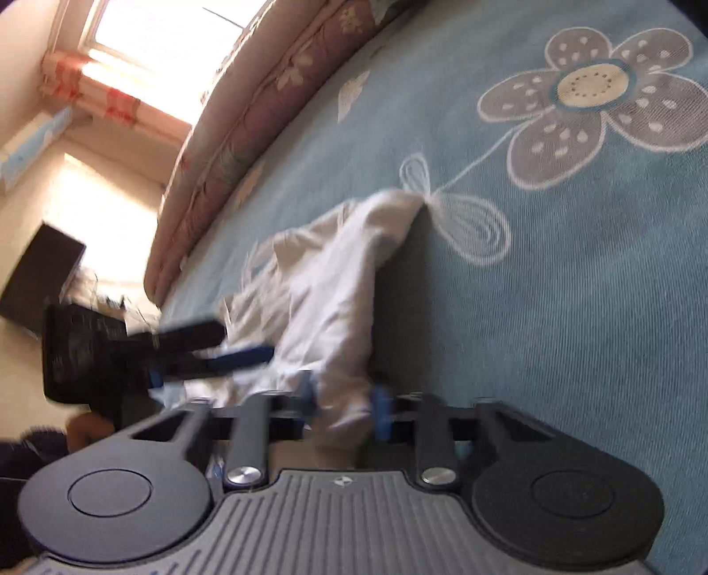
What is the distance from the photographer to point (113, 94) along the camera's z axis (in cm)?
172.2

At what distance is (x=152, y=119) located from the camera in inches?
78.46

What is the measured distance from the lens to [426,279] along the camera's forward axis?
0.541 ft

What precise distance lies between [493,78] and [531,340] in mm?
193

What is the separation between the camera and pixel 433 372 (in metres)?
0.139

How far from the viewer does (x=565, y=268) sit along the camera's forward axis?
0.105m

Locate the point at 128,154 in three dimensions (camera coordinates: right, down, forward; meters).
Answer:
(-1.839, -1.290, 2.184)

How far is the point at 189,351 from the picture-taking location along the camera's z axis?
16.2cm

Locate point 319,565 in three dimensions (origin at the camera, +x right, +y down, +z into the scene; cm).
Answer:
(-0.3, 3.8, 3.6)

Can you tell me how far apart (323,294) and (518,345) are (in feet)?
0.336

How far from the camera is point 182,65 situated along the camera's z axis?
185.0 centimetres

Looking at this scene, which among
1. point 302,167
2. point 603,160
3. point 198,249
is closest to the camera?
point 603,160

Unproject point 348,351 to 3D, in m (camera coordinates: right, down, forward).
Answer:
(0.003, 0.021, 0.145)

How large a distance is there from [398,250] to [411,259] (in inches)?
0.58

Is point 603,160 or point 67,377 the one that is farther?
point 67,377

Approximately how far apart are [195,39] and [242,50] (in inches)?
76.96

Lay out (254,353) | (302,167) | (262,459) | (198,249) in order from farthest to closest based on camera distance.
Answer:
(198,249)
(302,167)
(254,353)
(262,459)

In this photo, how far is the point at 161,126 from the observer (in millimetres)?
2064

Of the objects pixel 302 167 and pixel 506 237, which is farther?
pixel 302 167

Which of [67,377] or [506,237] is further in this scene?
[67,377]

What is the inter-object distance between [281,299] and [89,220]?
2.474 m

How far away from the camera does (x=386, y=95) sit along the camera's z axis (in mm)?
304

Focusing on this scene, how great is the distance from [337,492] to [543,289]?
0.105 meters
